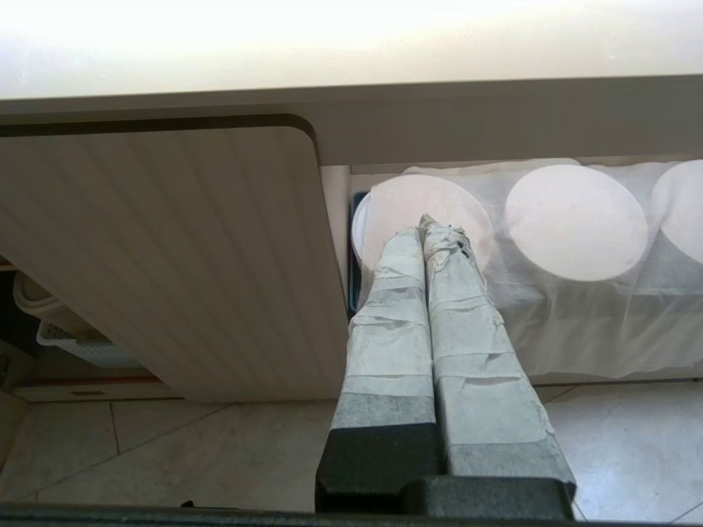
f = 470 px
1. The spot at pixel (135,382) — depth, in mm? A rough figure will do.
roughly 1111 mm
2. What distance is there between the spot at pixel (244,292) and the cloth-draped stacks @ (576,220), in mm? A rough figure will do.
roughly 567 mm
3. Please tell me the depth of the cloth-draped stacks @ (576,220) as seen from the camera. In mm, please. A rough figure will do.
roughly 790 mm
